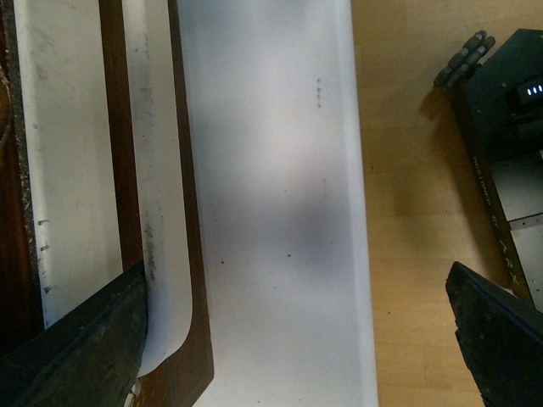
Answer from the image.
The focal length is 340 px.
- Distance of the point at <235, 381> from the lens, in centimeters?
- About 26.9 centimeters.
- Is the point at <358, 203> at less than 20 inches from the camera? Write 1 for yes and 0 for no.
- 1
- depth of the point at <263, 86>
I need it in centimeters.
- About 24.8 centimeters.
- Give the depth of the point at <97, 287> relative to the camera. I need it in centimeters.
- About 10.3 centimeters.
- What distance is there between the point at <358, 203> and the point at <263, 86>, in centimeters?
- About 10.9 centimeters.
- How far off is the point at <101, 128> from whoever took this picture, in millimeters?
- About 108 millimeters.
